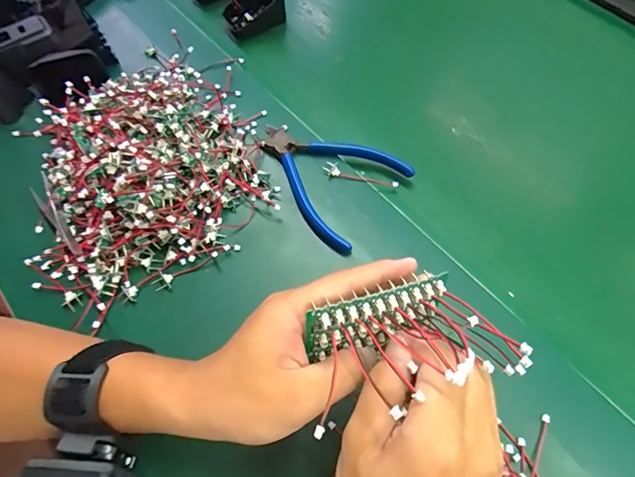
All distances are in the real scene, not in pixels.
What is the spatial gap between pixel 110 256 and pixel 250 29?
11.75 inches

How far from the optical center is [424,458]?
0.578 ft

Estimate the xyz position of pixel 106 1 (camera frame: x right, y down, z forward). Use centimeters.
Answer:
(-24.7, -27.7, 49.5)

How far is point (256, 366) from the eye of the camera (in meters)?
0.21

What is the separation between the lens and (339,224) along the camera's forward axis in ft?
1.21

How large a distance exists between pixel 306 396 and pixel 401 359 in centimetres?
5.2

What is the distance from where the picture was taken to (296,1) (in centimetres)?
93.2

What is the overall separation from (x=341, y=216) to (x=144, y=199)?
0.16 metres

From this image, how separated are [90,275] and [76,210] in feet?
0.22

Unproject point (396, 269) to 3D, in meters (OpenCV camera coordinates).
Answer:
(0.044, 0.017, 0.236)

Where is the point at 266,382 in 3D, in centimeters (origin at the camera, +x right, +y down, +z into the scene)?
(-2.5, 7.2, 21.2)

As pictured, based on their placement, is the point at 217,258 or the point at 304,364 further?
the point at 217,258

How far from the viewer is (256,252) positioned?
1.175 feet

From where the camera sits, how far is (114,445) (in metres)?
0.24

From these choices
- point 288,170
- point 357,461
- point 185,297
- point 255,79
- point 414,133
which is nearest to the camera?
point 357,461

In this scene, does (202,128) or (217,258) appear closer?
(217,258)

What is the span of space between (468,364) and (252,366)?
10.4 centimetres

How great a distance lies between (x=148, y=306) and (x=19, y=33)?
311 millimetres

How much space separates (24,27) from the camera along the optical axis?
41.9cm

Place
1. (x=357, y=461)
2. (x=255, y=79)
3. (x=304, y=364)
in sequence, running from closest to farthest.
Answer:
(x=357, y=461) → (x=304, y=364) → (x=255, y=79)

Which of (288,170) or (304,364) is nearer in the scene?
(304,364)

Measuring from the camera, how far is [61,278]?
1.131ft

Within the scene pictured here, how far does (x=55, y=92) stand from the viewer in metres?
0.43
